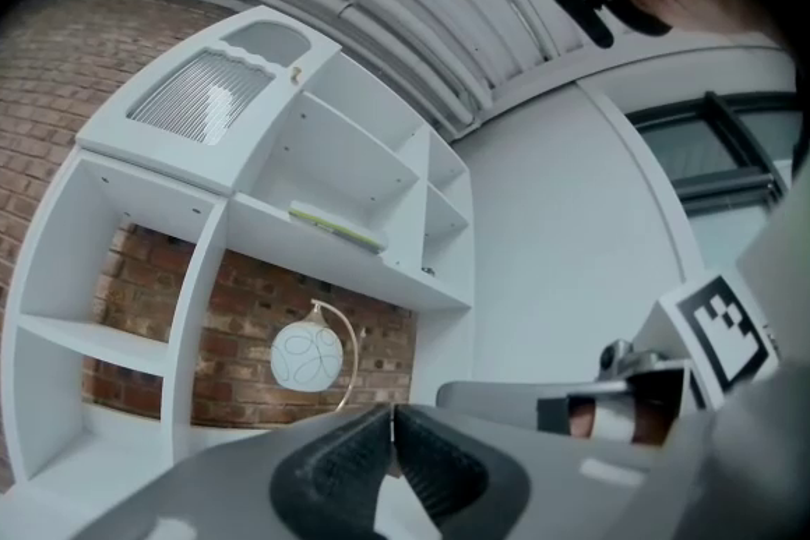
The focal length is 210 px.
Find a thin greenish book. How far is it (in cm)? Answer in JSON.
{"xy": [340, 225], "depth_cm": 34.7}
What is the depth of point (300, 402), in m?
0.559
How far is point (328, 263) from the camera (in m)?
0.468
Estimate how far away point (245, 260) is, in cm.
51.0
